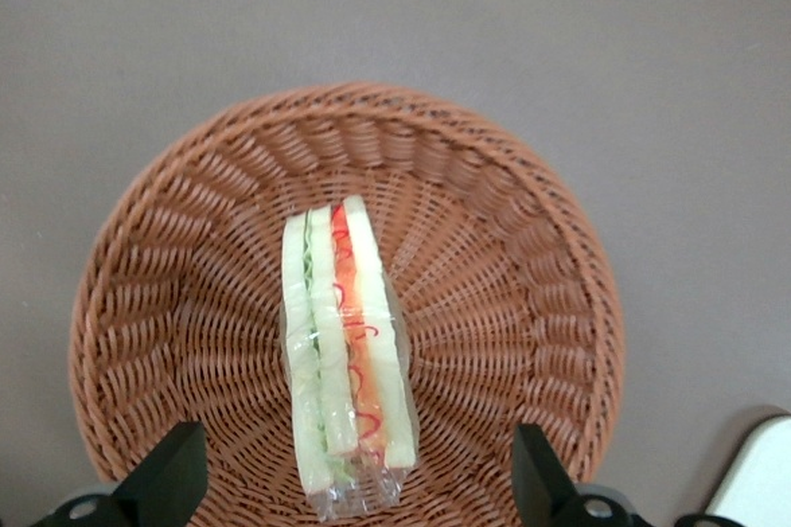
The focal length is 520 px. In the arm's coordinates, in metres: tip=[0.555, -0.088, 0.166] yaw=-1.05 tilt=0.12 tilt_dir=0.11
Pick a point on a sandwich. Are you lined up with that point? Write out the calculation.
Sandwich: pixel (347, 356)
Spot straight below the gripper: (365, 386)
Offset right in the picture ≈ -0.007 m
Offset up in the picture ≈ 0.012 m
Picture right, in the arm's axes = (cos(yaw), sin(yaw)) = (cos(-1.05), sin(-1.05)) = (0.498, -0.867)
Picture up, in the arm's axes = (-sin(yaw), cos(yaw)) = (0.867, 0.498)
Move = offset right * picture right + offset up * picture up = -0.007 * (0.498, -0.867) + 0.012 * (0.867, 0.498) = (0.007, 0.012) m
Target = tip + move = (0.555, -0.088) + (0.007, 0.012) = (0.562, -0.076) m
Length of the move = sqrt(0.007^2 + 0.012^2) = 0.014 m
Lined up (within 0.02 m)? 0.014 < 0.02, so yes
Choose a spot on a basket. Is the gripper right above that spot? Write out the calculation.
Basket: pixel (534, 273)
Spot straight below the gripper: (365, 386)
Offset right in the picture ≈ 0.099 m
Offset up in the picture ≈ 0.039 m
Picture right, in the arm's axes = (cos(yaw), sin(yaw)) = (cos(-1.05), sin(-1.05)) = (0.498, -0.867)
Picture up, in the arm's axes = (-sin(yaw), cos(yaw)) = (0.867, 0.498)
Move = offset right * picture right + offset up * picture up = 0.099 * (0.498, -0.867) + 0.039 * (0.867, 0.498) = (0.083, -0.066) m
Target = tip + move = (0.555, -0.088) + (0.083, -0.066) = (0.638, -0.154) m
Length of the move = sqrt(0.083^2 + (-0.066)^2) = 0.106 m
Lined up (within 0.02 m)? 0.106 >= 0.02, so no
